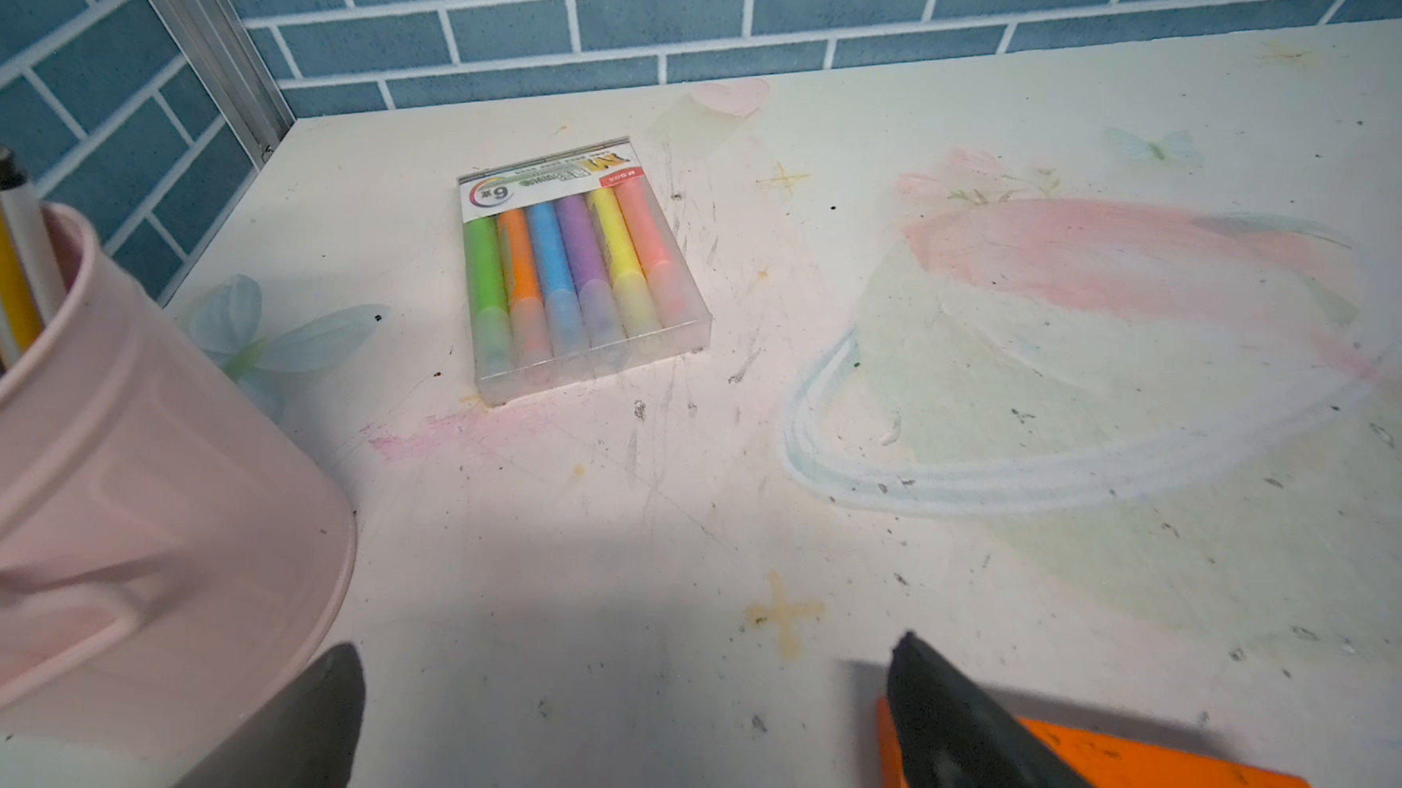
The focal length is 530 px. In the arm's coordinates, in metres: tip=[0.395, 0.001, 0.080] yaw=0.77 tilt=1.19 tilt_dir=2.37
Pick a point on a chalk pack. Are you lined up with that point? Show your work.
Chalk pack: pixel (580, 274)
Going straight down, the gripper lands at: (645, 719)
Error right in the picture ≈ -0.025 m
Error up in the picture ≈ 0.162 m
Picture right, in the arm's axes = (cos(yaw), sin(yaw)) = (cos(0.77), sin(0.77)) = (0.718, 0.696)
Picture up, in the arm's axes = (-sin(yaw), cos(yaw)) = (-0.696, 0.718)
Move = error right * picture right + error up * picture up = -0.025 * (0.718, 0.696) + 0.162 * (-0.696, 0.718) = (-0.131, 0.099) m
Goal = tip + move = (0.395, 0.001) + (-0.131, 0.099) = (0.264, 0.100) m
Length of the move = sqrt((-0.131)^2 + 0.099^2) = 0.164 m
Lined up (within 0.02 m)? 0.164 >= 0.02, so no
